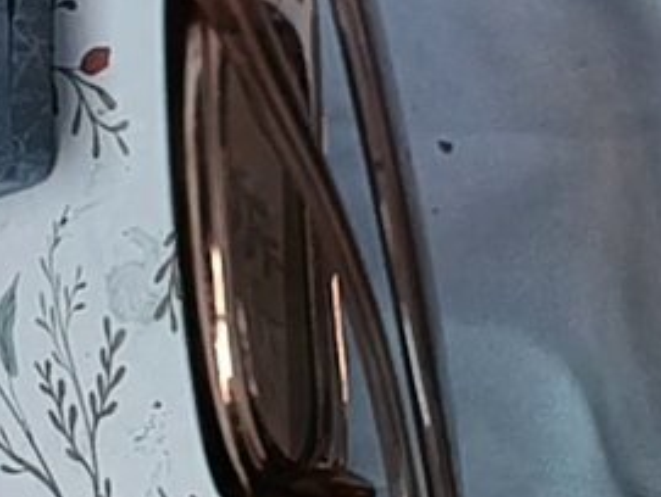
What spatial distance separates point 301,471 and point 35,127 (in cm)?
15.0

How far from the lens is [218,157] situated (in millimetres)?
84

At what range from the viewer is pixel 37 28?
0.209 metres

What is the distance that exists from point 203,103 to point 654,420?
0.253ft

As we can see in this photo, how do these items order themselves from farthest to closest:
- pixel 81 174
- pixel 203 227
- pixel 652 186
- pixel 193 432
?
pixel 81 174
pixel 193 432
pixel 652 186
pixel 203 227

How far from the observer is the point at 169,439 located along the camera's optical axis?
188 millimetres

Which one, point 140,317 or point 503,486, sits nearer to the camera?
point 503,486

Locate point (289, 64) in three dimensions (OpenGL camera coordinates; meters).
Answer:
(-0.004, 0.019, -0.087)

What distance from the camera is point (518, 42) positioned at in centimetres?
12.1

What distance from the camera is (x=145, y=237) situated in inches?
7.63

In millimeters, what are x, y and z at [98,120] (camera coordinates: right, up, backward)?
(-59, 32, -204)

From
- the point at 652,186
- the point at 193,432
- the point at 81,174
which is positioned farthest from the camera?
the point at 81,174

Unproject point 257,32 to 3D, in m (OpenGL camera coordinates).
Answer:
(-0.008, 0.022, -0.085)

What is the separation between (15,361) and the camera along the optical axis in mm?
219

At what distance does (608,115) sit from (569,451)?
0.050 metres

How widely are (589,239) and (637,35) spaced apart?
0.101ft

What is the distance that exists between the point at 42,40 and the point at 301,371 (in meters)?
0.160

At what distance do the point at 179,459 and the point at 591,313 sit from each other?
0.108 m

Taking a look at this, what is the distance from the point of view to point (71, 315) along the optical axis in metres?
0.207

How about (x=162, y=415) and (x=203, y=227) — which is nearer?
(x=203, y=227)

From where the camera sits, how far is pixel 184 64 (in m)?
0.085

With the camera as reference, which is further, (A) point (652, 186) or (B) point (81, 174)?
(B) point (81, 174)

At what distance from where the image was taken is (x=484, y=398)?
12.0 cm
